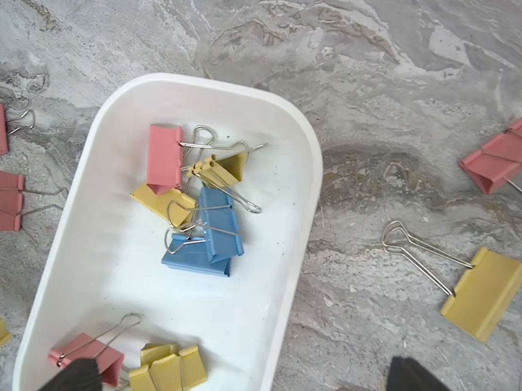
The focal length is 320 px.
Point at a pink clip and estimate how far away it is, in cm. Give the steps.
Location: (164, 150)
Edges: (163, 192), (165, 127)
Span in pixels = √((165 − 163)² + (192 − 127)²) = 65 px
Physical span ≈ 5.0 cm
Distance from the camera = focal length × physical span / span in pixels = 320 × 5.0 / 65 = 24.6 cm
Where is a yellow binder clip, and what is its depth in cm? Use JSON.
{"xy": [480, 296], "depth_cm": 20.2}
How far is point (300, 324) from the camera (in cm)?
23.6
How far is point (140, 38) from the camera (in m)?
0.309
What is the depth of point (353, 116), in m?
0.252
